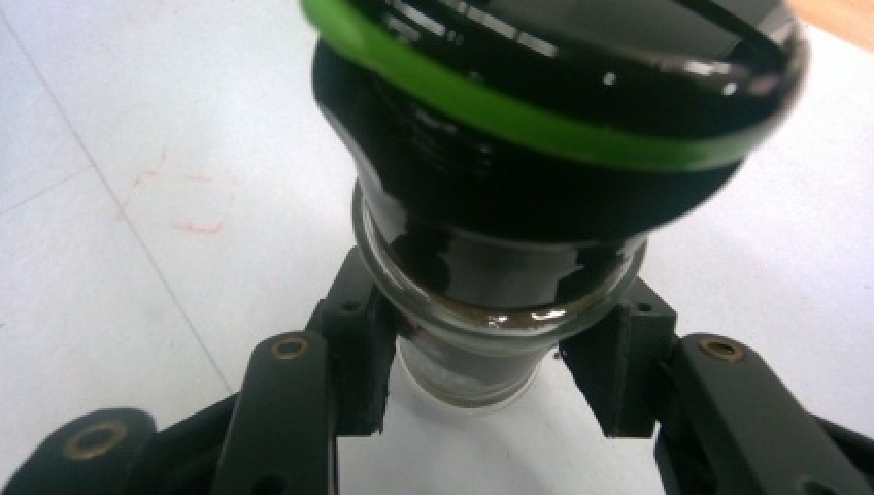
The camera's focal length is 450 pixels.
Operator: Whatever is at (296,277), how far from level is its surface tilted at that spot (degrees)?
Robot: About 0 degrees.
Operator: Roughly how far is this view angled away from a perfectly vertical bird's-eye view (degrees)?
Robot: About 27 degrees.
